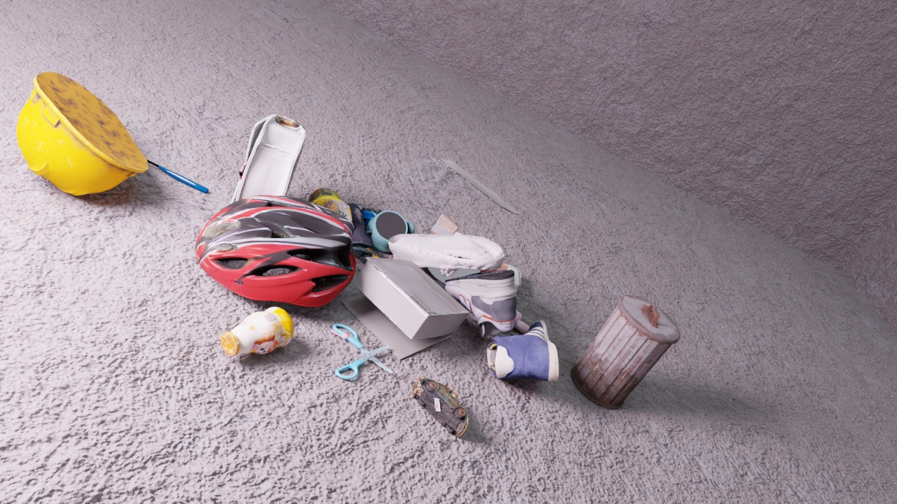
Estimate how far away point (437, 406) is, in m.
1.00
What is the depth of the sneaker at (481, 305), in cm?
126.4
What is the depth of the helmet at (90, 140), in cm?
107.2
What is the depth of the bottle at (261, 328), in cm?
95.6
